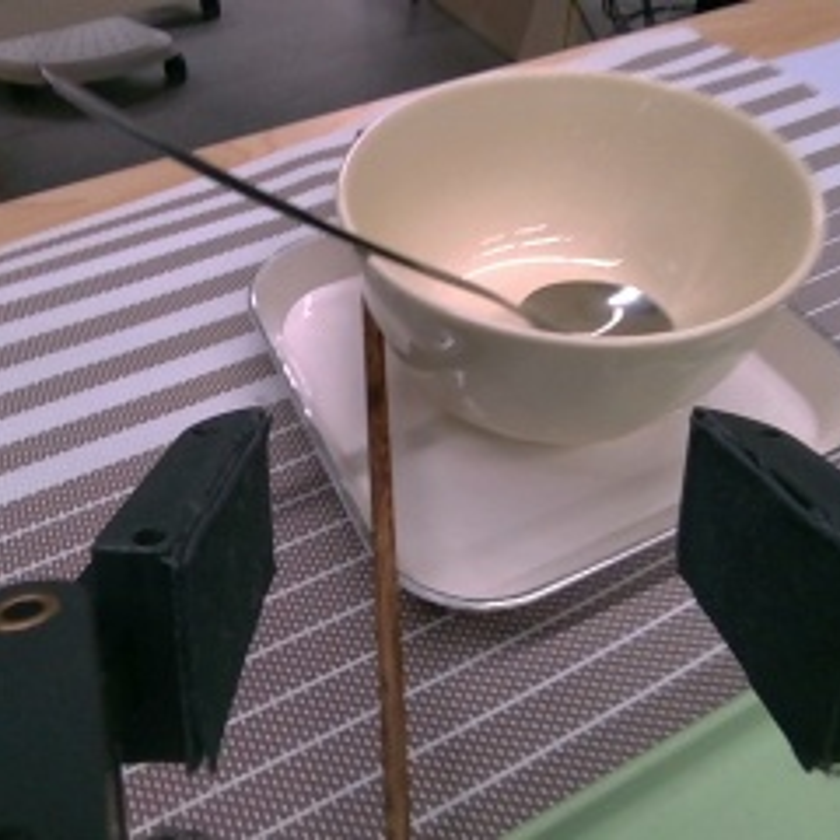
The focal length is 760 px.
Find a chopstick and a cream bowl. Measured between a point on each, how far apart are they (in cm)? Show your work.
Chopstick: pixel (376, 379), depth ≈ 21.0 cm
Cream bowl: pixel (544, 176), depth ≈ 24.1 cm
Gap across the image ≈ 8.4 cm
Depth gap = 24.1 − 21.0 = 3.1 cm
Distance = √(gap across the image² + depth gap²) = √(8.4² + 3.1²) = 9.0 cm
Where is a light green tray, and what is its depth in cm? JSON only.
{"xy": [715, 785], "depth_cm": 16.0}
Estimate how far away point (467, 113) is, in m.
0.230
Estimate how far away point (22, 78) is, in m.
1.502
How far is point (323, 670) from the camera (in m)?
0.182
